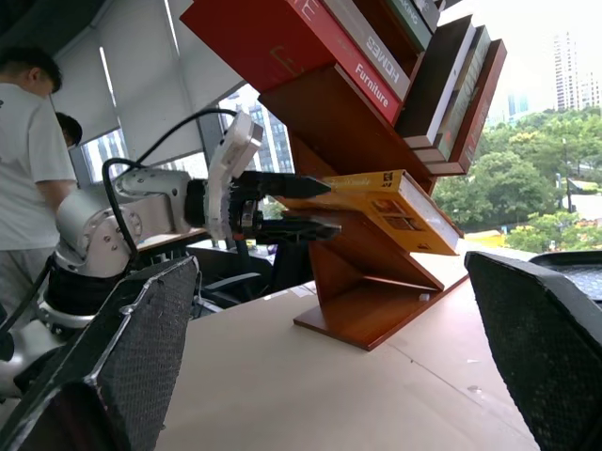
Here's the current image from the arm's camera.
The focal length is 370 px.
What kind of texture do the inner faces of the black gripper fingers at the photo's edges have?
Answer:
A fine, bumpy grid texture
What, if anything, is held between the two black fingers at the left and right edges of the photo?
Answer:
Nothing is held between them; the gripper is open and empty.
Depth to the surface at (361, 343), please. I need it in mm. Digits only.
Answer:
462
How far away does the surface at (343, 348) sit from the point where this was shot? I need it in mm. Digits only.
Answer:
472
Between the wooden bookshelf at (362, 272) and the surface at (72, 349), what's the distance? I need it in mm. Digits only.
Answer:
633
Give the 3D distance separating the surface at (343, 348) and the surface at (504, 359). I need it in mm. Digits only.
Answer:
410
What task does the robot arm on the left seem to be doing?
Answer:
Handling a book on a shelf
